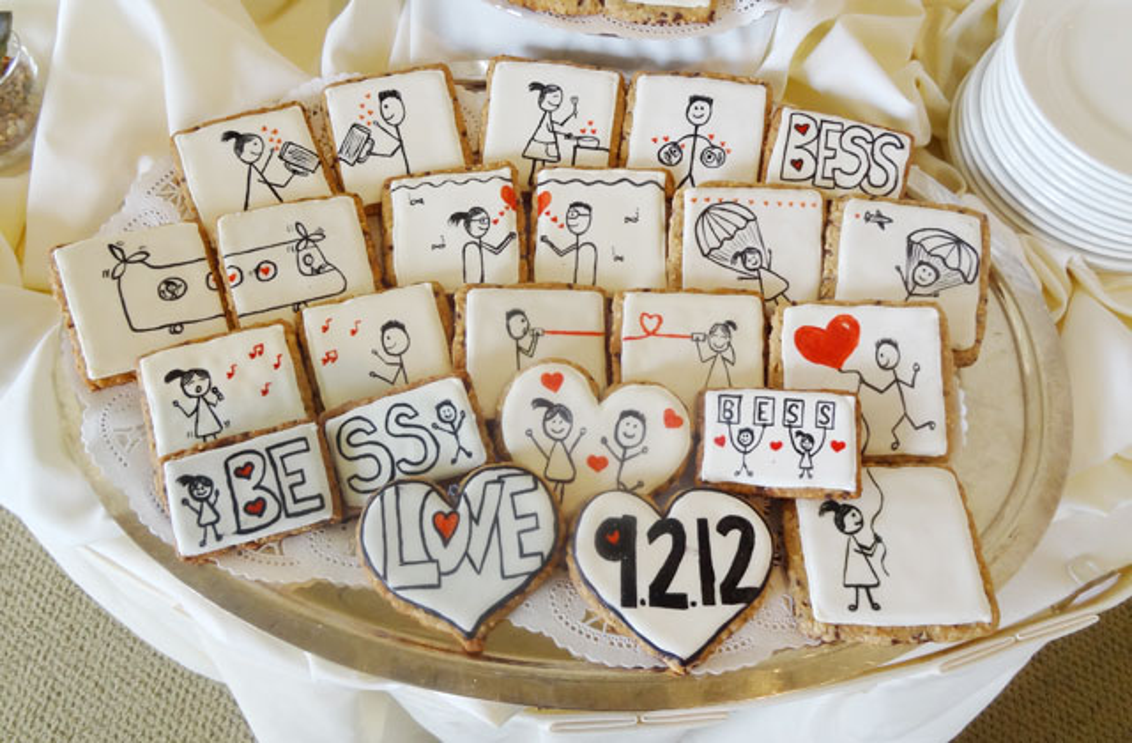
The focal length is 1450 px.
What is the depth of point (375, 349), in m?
0.63
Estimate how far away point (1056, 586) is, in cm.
66.1
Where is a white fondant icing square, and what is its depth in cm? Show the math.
Position in the image: (138, 294)
Edge pixels: (71, 315), (213, 273)
Size in pixels = sqrt((213 - 71)^2 + (315 - 273)^2) = 148 px
Physical size: about 6.5 cm
Distance from the camera = focal length * physical size / size in pixels = 1450 * 6.5 / 148 = 63.7 cm
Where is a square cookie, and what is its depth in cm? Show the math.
Position in the image: (890, 561)
Edge pixels: (786, 552), (987, 572)
Size in pixels = sqrt((987 - 786)^2 + (572 - 552)^2) = 202 px
Physical size: about 8.3 cm
Distance from the camera = focal length * physical size / size in pixels = 1450 * 8.3 / 202 = 59.6 cm
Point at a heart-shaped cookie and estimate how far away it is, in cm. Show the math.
Position in the image: (673, 568)
Edge pixels: (568, 554), (764, 581)
Size in pixels = sqrt((764 - 568)^2 + (581 - 554)^2) = 198 px
Physical size: about 8.0 cm
Distance from the camera = focal length * physical size / size in pixels = 1450 * 8.0 / 198 = 58.6 cm
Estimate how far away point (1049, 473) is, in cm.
64.2
